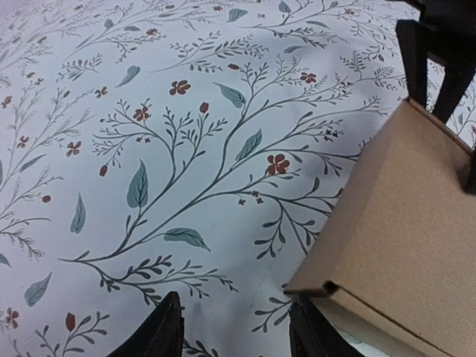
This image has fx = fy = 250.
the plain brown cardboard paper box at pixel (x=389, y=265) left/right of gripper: right
